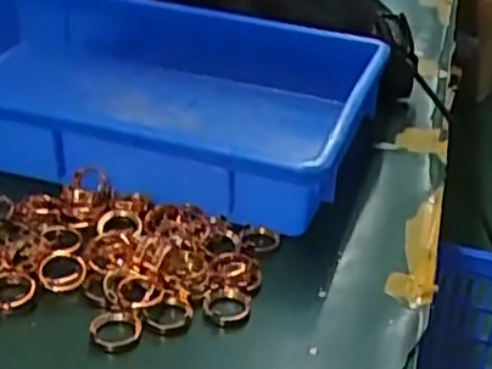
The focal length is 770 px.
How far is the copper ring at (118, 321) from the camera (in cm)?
42.6
